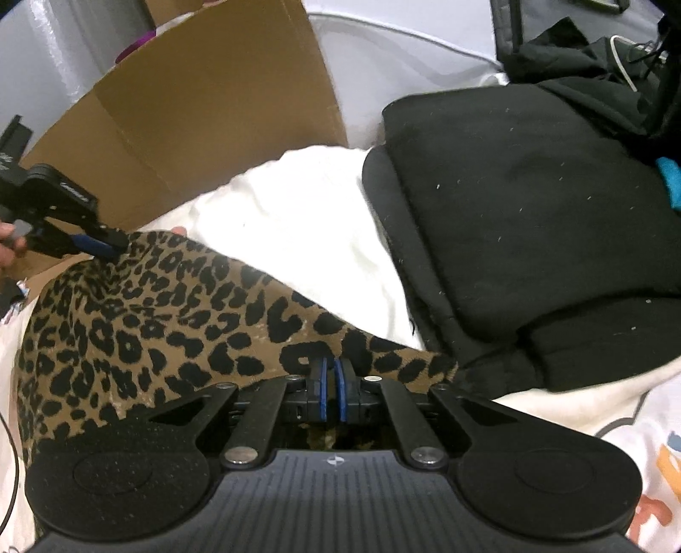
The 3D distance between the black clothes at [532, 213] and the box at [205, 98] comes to 12 inches.
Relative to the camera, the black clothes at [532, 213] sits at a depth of 6 inches.
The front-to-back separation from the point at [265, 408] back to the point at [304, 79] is 8 inches.
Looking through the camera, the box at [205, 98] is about 10 inches away.
